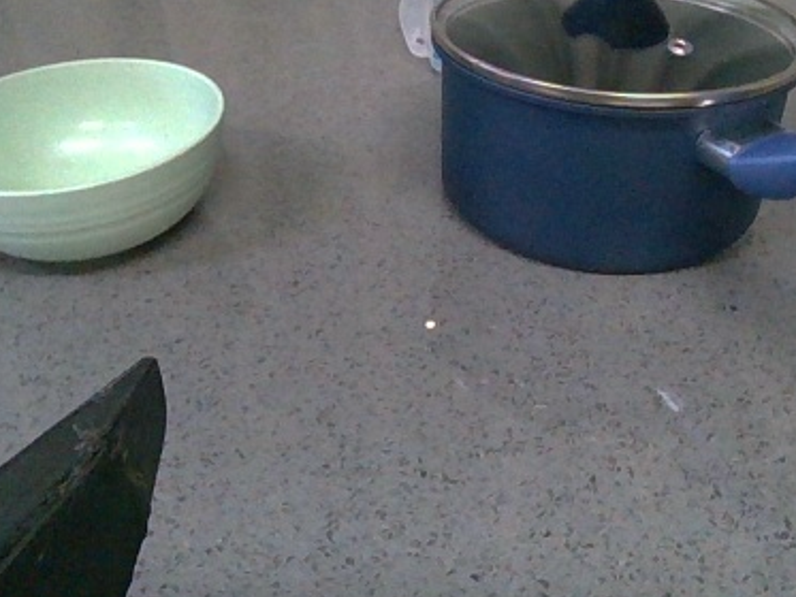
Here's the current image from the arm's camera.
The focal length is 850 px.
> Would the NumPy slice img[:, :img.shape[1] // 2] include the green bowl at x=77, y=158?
yes
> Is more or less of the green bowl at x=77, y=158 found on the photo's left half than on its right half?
more
